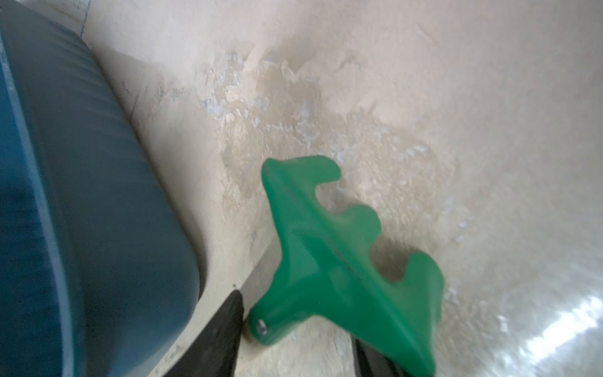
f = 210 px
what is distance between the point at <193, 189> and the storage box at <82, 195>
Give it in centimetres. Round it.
About 6 centimetres, straight-line.
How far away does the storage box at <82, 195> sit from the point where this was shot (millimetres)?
Around 108 millimetres.
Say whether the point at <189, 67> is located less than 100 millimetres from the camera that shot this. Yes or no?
No.
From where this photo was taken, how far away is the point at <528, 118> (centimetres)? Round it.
I'd estimate 8 centimetres.
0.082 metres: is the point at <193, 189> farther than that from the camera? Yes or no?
Yes.
